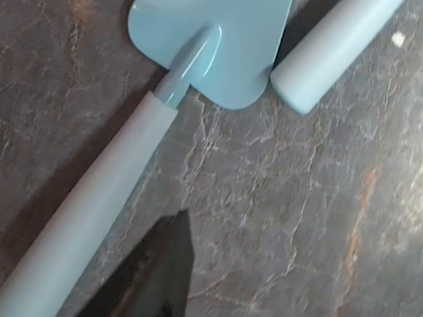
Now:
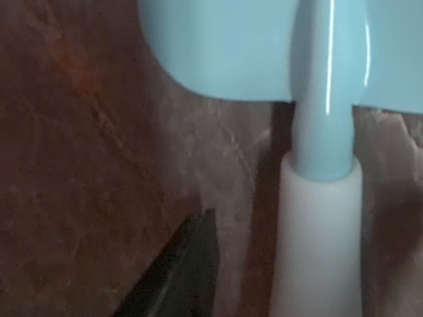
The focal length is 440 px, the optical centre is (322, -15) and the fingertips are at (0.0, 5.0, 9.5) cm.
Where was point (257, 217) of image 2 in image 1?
[112, 120]
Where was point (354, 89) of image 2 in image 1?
[196, 76]
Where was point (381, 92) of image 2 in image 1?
[204, 85]
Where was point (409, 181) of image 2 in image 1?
[191, 136]
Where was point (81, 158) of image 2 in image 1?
[47, 44]
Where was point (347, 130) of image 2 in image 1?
[183, 93]
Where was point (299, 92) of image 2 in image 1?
[174, 66]
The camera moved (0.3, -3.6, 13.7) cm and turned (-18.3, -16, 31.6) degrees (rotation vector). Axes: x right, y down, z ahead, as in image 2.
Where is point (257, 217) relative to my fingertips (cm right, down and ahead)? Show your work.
In image 1: (112, 120)
Lens distortion: small
Corrected for the turn = (112, 120) rotated by (18.3, 16, -31.6) degrees = (304, 24)
Shift in y = 24 − 217 = -193 px
Pixels from centre = 24 − (-15) = 39 px
Depth = (focal length × move down − pixels from centre × move ahead) / shift = (440 × (-3.6) − 39 × 13.7) / (-193) = (-1584 − 534.3) / (-193) = -2118.3 / (-193) = 11.0 cm
Right of the camera ≈ -1.6 cm
Down from the camera ≈ 5.4 cm
From the fingertips = (right, down, depth) − fingertips = (-1.6, 5.4, 11.0) − (0.0, 5.0, 9.5) = (-1.6, 0.4, 1.5) cm
Between the fingers? maybe
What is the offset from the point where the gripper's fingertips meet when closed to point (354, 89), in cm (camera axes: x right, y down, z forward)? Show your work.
In image 1: (196, 76)
Lens distortion: small
Corrected for the turn = (196, 76) rotated by (18.3, 16, -31.6) degrees = (344, -44)
Shift in y = -44 − 89 = -133 px
Pixels from centre = -44 − (-15) = -29 px
Depth = (focal length × move down − pixels from centre × move ahead) / shift = (440 × (-3.6) − (-29) × 13.7) / (-133) = (-1584 − (-397.3)) / (-133) = -1186.7 / (-133) = 8.9 cm
Right of the camera = (x − centre x) × depth / focal length = (354 − 322) × 8.9 / 440 = 0.6 cm
Down from the camera = (y − centre y) × depth / focal length = (89 − (-15)) × 8.9 / 440 = 2.1 cm
From the fingertips = (right, down, depth) − fingertips = (0.6, 2.1, 8.9) − (0.0, 5.0, 9.5) = (0.6, -2.9, -0.6) cm
Between the fingers? no
